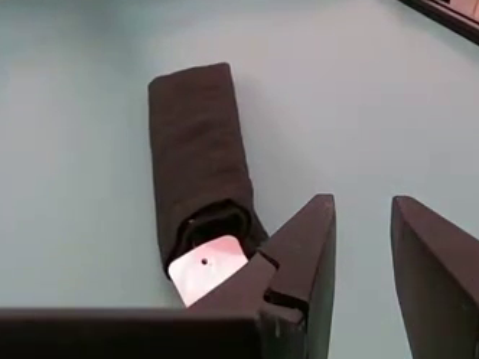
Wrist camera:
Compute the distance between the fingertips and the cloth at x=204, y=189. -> roughly 165 millimetres
